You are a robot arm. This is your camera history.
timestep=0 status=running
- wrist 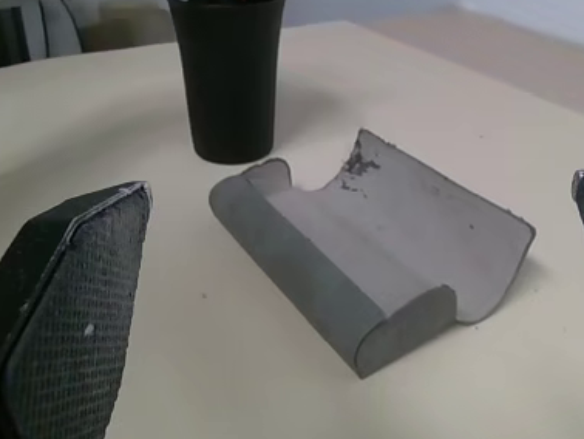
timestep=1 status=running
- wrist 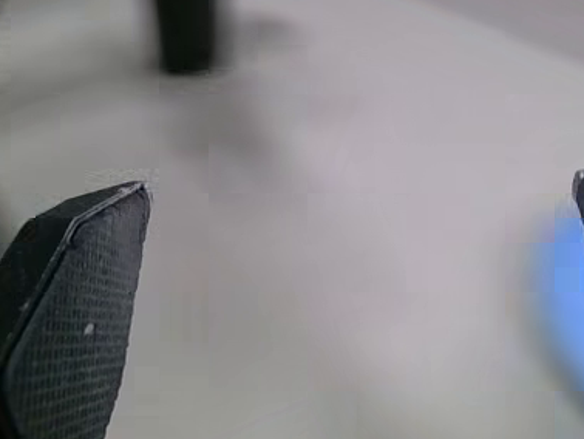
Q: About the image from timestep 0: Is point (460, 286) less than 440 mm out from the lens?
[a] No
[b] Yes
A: [b]
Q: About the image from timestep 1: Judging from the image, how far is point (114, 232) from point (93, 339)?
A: 16 mm
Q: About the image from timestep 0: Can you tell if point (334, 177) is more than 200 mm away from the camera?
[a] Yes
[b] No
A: [a]
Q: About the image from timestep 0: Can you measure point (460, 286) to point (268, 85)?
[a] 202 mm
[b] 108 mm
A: [a]
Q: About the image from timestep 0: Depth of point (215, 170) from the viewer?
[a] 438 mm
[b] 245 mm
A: [a]
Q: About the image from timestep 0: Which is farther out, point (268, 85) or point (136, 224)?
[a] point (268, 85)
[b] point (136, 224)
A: [a]
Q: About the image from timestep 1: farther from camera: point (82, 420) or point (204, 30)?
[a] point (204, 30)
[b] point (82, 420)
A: [a]
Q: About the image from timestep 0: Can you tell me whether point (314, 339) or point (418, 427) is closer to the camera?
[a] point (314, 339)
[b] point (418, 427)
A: [b]
